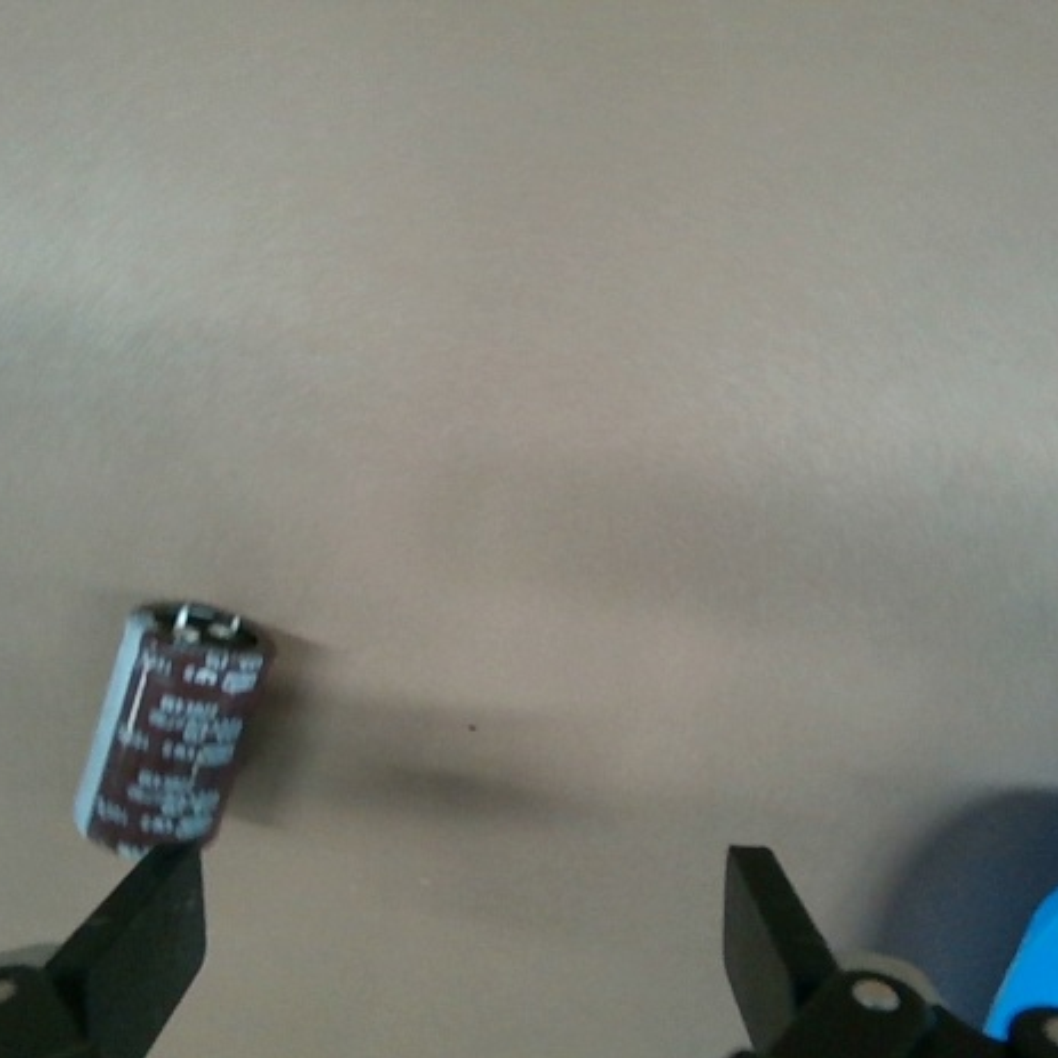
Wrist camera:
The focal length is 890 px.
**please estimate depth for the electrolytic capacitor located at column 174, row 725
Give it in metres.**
0.171 m

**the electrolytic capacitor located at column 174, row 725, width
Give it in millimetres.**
28 mm

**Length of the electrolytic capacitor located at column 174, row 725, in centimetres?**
5.3 cm

